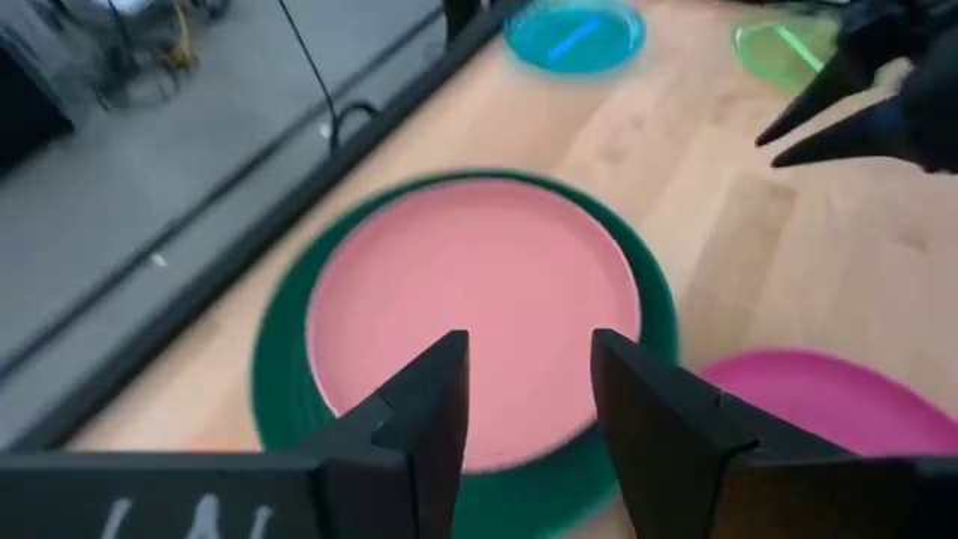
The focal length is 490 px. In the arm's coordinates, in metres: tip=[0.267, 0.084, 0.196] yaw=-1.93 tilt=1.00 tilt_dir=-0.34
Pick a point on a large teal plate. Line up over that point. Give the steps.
Large teal plate: pixel (527, 502)
Where the gripper would land: (511, 516)
Gap right in the picture ≈ 0.008 m
Gap up in the picture ≈ 0.007 m
Picture right, in the arm's axes = (cos(yaw), sin(yaw)) = (cos(-1.93), sin(-1.93)) = (-0.352, -0.936)
Picture up, in the arm's axes = (-sin(yaw), cos(yaw)) = (0.936, -0.352)
Move = gap right × picture right + gap up × picture up = 0.008 × (-0.352, -0.936) + 0.007 × (0.936, -0.352) = (0.004, -0.010) m
Goal = tip + move = (0.267, 0.084) + (0.004, -0.010) = (0.271, 0.074) m
Distance to move = √(0.004² + (-0.010)²) = 0.011 m
Lined up to begin with (within 0.02 m)? 0.011 < 0.02, so yes
